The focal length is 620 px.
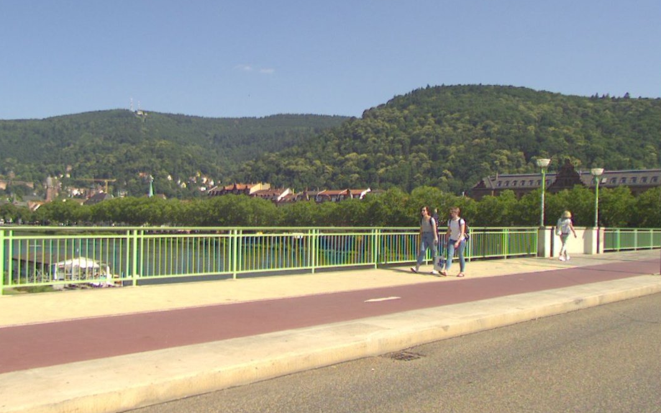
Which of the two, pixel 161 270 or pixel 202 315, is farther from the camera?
pixel 161 270

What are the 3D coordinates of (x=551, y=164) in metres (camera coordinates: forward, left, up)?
(24.13, -7.85, 1.44)

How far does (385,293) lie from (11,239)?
638cm

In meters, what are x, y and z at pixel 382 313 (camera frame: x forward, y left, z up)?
(9.00, -0.72, -1.47)

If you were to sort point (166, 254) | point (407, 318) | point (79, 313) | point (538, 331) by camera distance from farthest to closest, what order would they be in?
point (166, 254) → point (538, 331) → point (407, 318) → point (79, 313)

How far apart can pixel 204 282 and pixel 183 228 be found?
1.09 m

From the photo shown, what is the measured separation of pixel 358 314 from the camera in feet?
28.6

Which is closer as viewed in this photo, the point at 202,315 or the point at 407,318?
the point at 202,315

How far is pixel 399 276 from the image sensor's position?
1452cm

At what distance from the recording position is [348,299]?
398 inches

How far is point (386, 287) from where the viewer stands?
39.6 ft

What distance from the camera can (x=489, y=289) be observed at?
1261 centimetres

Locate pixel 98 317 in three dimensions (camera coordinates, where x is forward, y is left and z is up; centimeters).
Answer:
(741, 292, -135)

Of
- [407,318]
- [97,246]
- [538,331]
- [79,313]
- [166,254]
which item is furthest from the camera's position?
[166,254]

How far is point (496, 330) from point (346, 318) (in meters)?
2.27

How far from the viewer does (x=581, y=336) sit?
8.95 m

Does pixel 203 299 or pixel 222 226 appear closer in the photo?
pixel 203 299

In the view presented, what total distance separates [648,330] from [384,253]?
25.0ft

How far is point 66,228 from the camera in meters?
9.68

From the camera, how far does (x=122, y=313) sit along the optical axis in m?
7.84

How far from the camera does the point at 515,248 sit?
73.5ft

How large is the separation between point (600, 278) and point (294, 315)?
10006 mm

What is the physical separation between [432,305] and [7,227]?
6.74 meters
